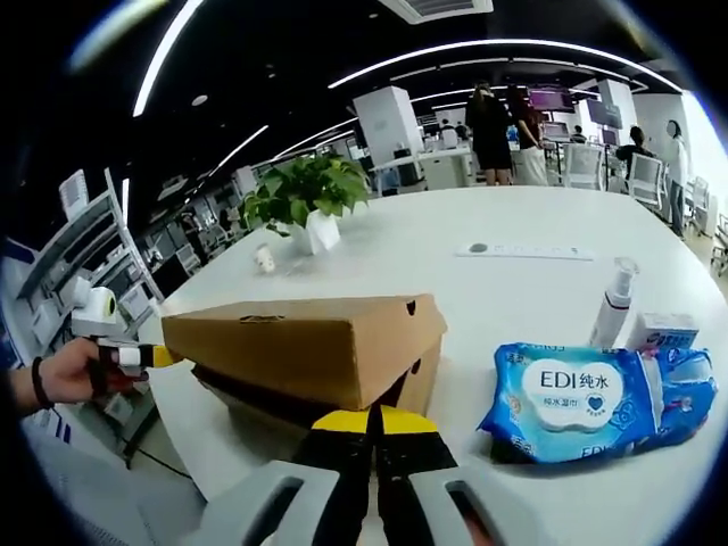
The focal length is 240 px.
The z-distance from the camera to the spot at pixel (348, 352) is 0.088 meters.
The spot at pixel (529, 280) has a depth from the camera of 0.334 meters.
The estimated depth of the spot at pixel (257, 190) from the camera is 0.582 meters.
The camera is separated from the spot at pixel (370, 92) by 4.087 meters.
Checking the spot at pixel (370, 267) against the spot at pixel (495, 171), the farther from the camera turns out to be the spot at pixel (495, 171).
In camera coordinates, the spot at pixel (510, 441) has a depth of 0.136 meters.
Measured in 3D, the distance from the spot at pixel (510, 441) to the spot at pixel (370, 92) is 6.138 meters.
The vector from the spot at pixel (348, 352) to the spot at pixel (257, 190) has a length of 0.666 meters.
